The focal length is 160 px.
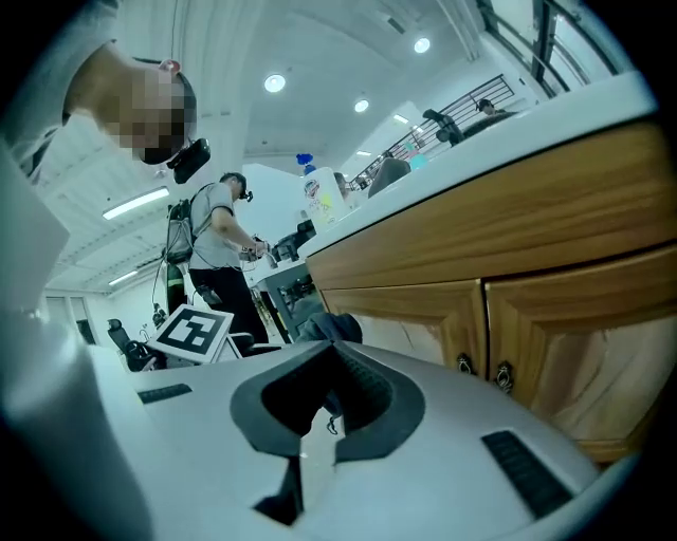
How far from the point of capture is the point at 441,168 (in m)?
0.094

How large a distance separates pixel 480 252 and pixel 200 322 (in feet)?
0.804

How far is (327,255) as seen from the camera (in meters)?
0.258

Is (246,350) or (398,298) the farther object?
(398,298)

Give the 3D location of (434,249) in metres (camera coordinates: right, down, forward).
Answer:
(0.084, -0.013, 0.124)

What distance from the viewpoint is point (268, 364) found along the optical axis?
7.0 centimetres

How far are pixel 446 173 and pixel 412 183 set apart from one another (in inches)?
1.17

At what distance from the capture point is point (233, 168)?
2124mm

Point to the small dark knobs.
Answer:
(504, 375)

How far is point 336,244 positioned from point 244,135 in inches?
98.57

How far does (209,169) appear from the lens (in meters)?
2.052

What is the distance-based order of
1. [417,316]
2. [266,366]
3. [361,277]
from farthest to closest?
[361,277] > [417,316] > [266,366]

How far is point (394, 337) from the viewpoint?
21.2 cm

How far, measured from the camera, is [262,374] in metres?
0.060

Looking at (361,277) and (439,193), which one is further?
(361,277)

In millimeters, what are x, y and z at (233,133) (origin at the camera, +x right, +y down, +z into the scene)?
(-1314, -1681, 1488)

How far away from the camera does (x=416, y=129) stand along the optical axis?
398.6cm

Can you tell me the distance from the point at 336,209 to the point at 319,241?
91 millimetres
